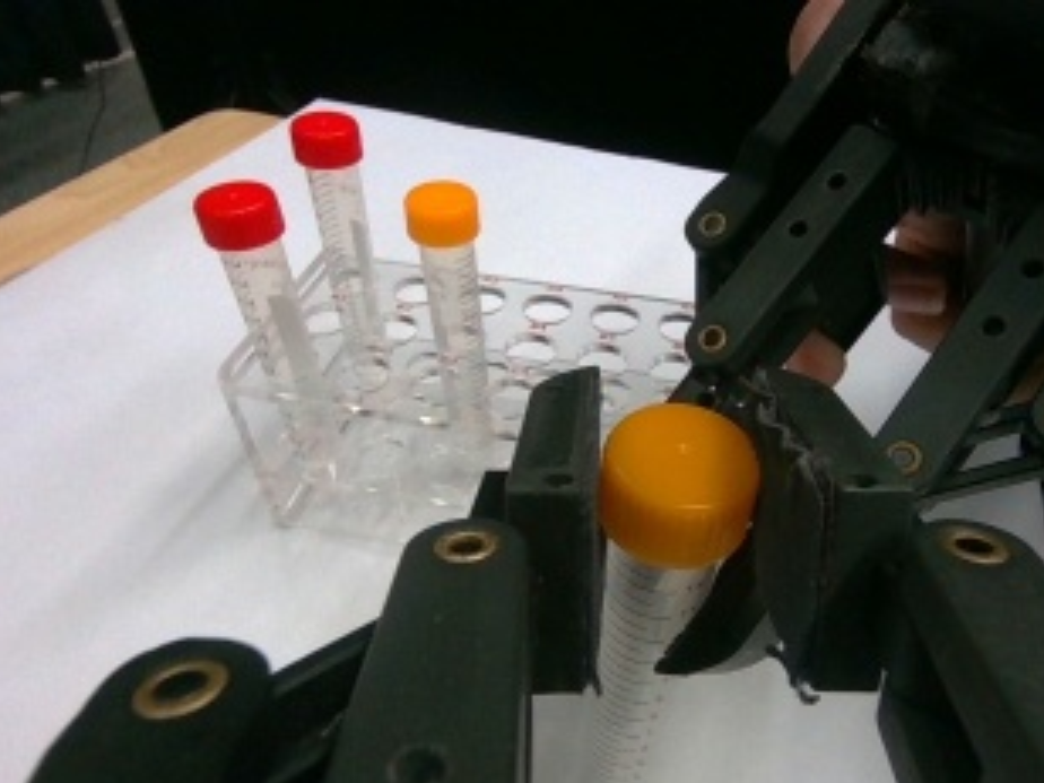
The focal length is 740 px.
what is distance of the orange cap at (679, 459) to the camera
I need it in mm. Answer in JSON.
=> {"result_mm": 93}
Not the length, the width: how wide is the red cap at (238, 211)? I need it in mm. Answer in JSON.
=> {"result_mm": 20}
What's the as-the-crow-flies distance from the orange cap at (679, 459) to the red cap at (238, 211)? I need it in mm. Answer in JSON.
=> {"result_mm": 154}
